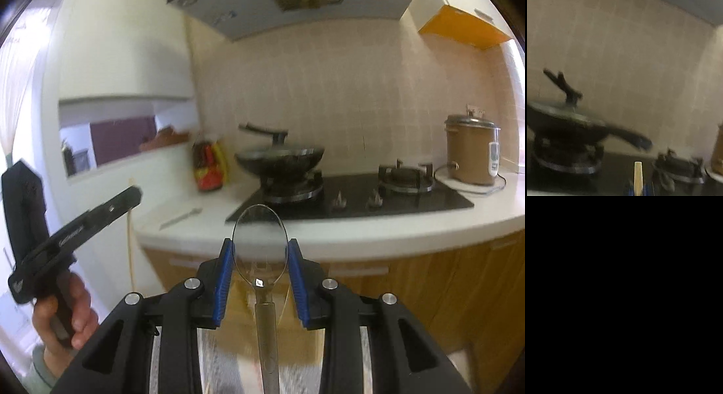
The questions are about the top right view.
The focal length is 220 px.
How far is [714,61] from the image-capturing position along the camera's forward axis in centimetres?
115.2

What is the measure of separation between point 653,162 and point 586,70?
1.555 ft

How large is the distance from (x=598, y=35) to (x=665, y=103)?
451 millimetres

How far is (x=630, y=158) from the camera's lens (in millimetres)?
841

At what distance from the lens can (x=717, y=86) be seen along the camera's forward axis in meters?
1.172

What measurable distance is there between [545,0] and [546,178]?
73.5 cm

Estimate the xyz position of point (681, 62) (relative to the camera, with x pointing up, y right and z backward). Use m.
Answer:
(0.184, 0.277, -1.084)

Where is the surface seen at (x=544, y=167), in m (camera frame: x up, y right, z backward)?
(-0.180, -0.222, -0.551)

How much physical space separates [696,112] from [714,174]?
35.9 cm

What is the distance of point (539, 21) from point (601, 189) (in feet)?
2.364

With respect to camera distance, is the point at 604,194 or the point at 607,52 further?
the point at 607,52

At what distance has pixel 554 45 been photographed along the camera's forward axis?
0.885m

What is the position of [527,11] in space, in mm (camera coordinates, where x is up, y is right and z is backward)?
(383, -413, -834)

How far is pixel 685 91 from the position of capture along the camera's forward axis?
1.103 meters

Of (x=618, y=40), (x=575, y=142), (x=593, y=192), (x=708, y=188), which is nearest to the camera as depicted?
(x=593, y=192)

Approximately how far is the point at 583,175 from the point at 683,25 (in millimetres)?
874

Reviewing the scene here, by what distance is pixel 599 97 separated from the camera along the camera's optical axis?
963 mm

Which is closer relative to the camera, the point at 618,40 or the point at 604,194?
the point at 604,194

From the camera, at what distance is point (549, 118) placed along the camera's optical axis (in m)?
0.529

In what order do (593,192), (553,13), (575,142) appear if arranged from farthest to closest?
(553,13) > (575,142) > (593,192)

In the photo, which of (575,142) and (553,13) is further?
(553,13)

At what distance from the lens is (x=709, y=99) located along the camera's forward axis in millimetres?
1158

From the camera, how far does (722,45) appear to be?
3.812 ft
